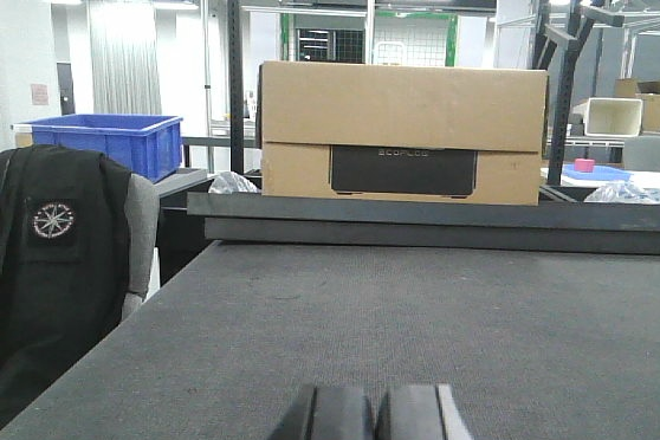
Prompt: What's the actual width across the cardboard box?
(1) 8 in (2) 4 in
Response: 1

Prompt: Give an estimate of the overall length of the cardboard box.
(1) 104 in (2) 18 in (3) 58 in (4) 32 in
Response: 2

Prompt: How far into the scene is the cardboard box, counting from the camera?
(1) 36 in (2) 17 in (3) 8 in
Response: 1

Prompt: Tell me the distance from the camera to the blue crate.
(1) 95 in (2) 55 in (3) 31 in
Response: 2

